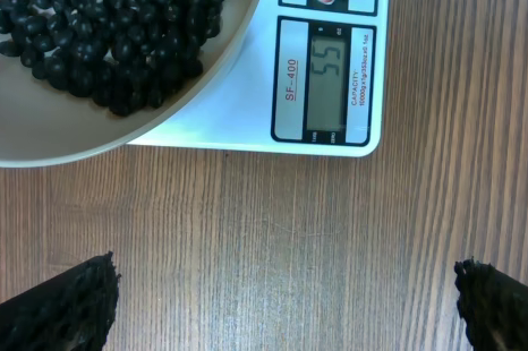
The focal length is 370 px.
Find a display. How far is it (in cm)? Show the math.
Position in the image: (324, 117)
Endpoints: (325, 131), (326, 38)
Span in pixels = sqrt((326 - 325)^2 + (131 - 38)^2) = 93 px
Physical span: about 5.1 cm
Depth = focal length * physical span / span in pixels = 370 * 5.1 / 93 = 20.3 cm
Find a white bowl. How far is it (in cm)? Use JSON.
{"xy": [9, 123], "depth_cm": 15.0}
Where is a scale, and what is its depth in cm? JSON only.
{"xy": [294, 103], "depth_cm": 20.0}
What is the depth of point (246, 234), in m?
0.22
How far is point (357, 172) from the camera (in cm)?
22.3
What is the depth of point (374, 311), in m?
0.23
